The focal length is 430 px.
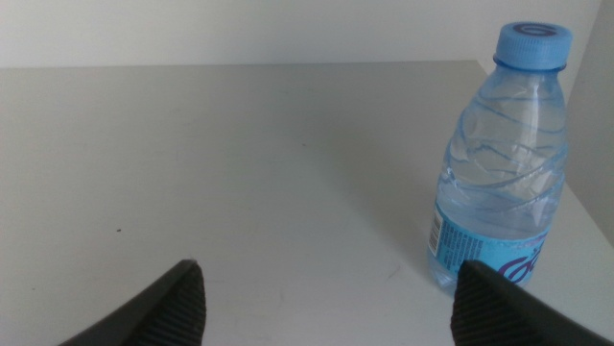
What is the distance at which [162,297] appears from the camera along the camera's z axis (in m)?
0.092

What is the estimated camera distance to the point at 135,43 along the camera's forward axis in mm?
613

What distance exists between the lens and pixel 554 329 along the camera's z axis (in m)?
0.080

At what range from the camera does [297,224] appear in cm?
34.3

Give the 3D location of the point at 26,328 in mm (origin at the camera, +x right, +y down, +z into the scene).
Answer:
(-174, 97, 269)

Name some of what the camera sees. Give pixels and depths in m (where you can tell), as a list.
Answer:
- table (240, 164): 0.411 m
- water bottle (500, 158)

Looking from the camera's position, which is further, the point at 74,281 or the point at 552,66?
the point at 74,281

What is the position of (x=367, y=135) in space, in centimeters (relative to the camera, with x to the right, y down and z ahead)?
(6.4, -3.8, 45.5)

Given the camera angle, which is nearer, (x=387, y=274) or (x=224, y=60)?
(x=387, y=274)

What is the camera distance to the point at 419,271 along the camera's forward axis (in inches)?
11.89

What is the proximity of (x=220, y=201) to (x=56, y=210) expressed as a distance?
0.439 ft

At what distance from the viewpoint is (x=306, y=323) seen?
270 mm

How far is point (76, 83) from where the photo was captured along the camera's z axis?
22.46 inches

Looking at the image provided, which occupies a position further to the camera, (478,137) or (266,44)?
(266,44)

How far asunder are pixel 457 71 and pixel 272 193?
0.350 m

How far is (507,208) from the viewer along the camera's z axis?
226 mm

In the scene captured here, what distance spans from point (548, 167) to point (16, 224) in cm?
37.6

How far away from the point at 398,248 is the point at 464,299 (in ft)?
0.700
